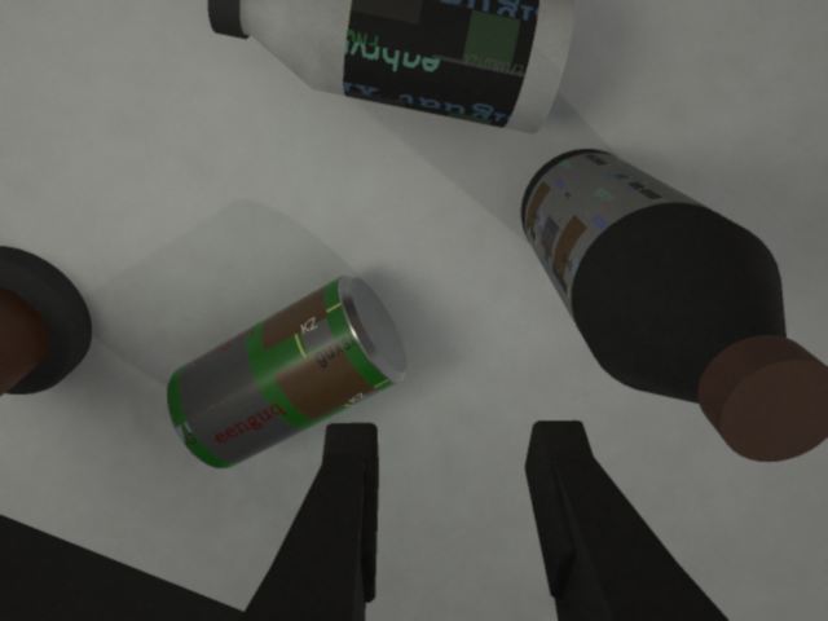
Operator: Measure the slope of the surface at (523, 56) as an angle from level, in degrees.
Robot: 2
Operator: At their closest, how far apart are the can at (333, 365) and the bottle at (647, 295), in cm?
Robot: 9.1
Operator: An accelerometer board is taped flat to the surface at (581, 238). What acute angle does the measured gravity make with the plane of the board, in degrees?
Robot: 0
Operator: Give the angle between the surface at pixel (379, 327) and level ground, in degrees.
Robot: 90
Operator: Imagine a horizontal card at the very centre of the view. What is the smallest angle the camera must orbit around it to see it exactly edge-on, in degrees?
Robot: 66
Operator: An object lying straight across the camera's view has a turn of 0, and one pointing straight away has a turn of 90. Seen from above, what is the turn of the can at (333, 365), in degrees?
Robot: 30
